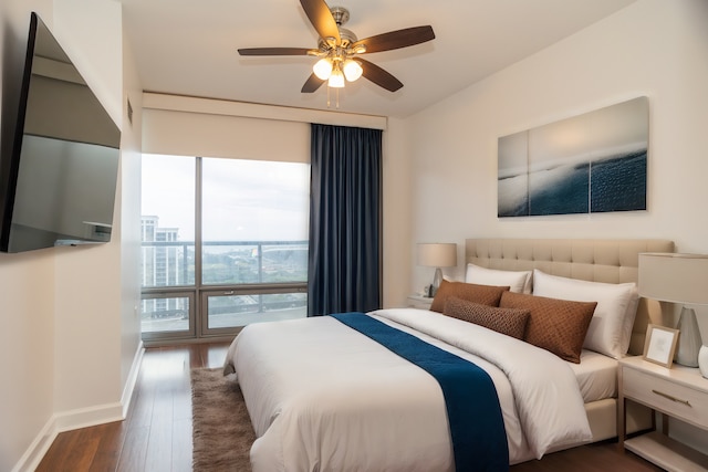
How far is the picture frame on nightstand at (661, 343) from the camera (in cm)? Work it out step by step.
Opposite edges: (664, 326), (656, 364)
True size: about 21.7 cm
Size in pixels = sqrt((664 - 656)^2 + (364 - 326)^2) = 39 px
Focal length: about 400 px
Distance = focal length * true size / size in pixels = 400 * 21.7 / 39 = 222.6 cm
